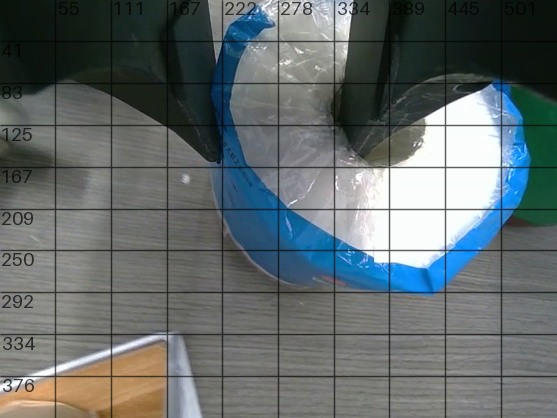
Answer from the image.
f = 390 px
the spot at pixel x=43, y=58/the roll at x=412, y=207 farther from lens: The roll at x=412, y=207
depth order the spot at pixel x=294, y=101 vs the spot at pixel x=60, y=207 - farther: The spot at pixel x=60, y=207
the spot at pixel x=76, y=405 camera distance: 17.3 centimetres
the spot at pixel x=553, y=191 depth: 20.4 centimetres
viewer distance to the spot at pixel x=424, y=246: 11.9 centimetres
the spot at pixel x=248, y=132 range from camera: 11.5 centimetres
